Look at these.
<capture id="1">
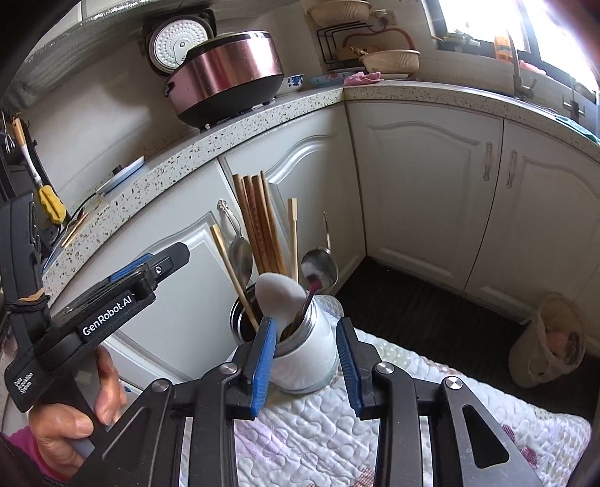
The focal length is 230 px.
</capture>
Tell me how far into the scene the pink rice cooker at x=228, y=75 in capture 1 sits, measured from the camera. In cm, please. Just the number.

34.7

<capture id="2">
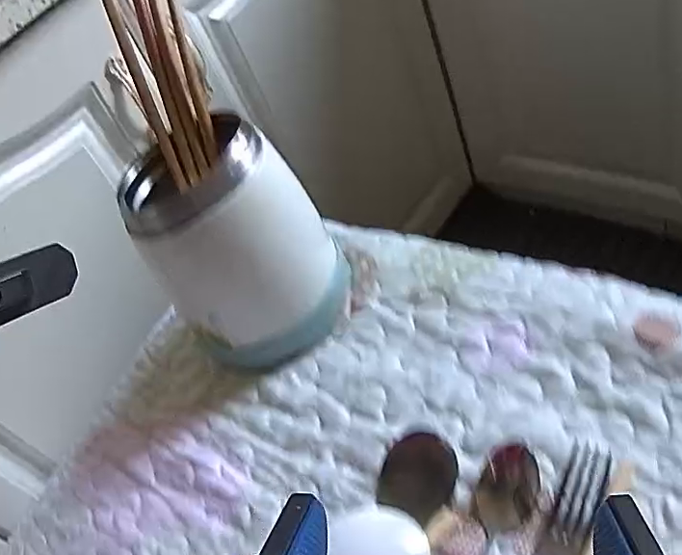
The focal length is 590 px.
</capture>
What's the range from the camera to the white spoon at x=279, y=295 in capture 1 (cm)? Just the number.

21.1

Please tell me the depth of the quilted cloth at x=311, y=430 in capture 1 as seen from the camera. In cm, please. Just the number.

22.4

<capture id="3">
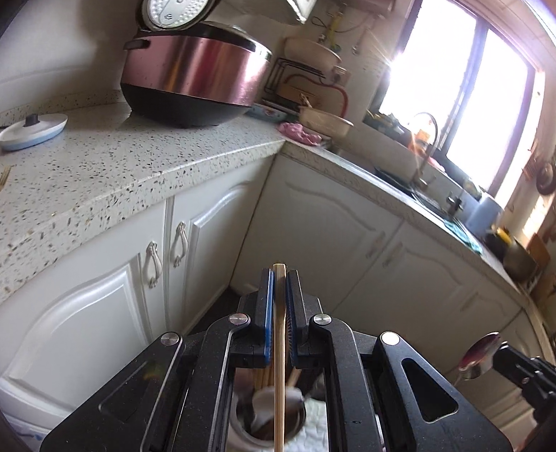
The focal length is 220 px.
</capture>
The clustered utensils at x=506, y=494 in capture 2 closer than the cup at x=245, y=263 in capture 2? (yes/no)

Yes

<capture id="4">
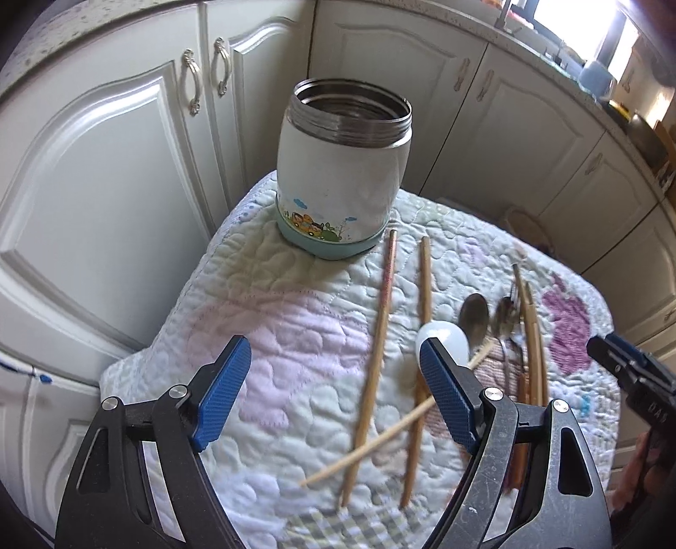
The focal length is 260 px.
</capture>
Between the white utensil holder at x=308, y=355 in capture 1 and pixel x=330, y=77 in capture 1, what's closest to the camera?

white utensil holder at x=308, y=355 in capture 1

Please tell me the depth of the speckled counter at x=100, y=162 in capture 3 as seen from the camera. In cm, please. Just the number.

19.2

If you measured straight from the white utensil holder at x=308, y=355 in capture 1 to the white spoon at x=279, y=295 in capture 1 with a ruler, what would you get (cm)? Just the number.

6.3

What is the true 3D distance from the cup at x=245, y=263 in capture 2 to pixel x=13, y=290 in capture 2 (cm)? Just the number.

14.8

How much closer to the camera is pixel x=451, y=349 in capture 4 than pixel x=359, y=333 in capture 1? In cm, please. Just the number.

11.6

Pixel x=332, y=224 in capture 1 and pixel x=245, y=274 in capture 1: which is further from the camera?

pixel x=332, y=224 in capture 1

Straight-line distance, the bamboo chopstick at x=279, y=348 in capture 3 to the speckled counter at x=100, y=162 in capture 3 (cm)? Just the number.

26.7

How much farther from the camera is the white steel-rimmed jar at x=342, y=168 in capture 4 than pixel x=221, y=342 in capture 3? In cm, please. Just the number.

8.2

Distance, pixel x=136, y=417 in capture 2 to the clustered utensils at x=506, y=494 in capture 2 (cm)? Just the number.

24.6

